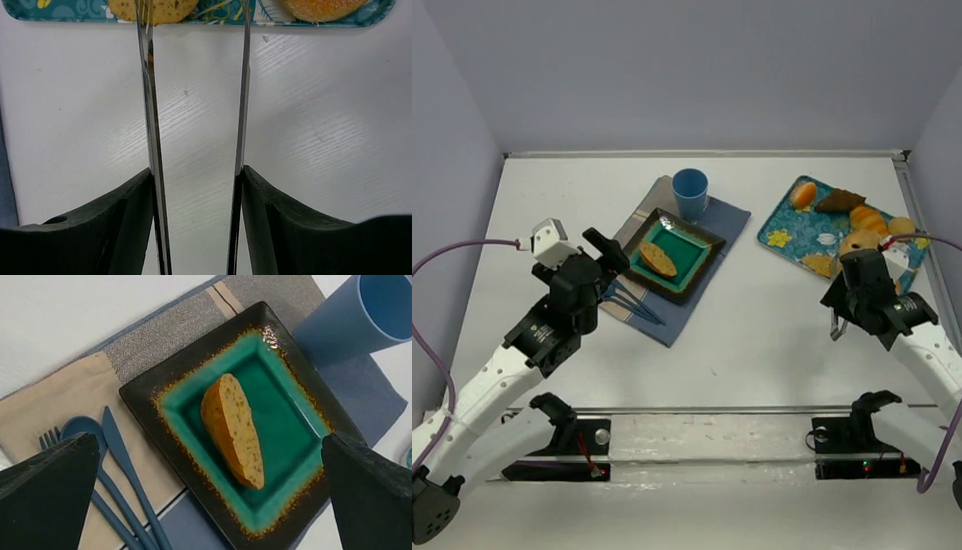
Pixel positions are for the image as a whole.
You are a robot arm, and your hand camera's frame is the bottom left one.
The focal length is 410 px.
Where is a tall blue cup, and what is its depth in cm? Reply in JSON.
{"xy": [359, 318], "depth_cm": 37.9}
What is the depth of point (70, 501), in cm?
12.3
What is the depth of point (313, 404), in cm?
44.9
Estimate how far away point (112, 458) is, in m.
0.335
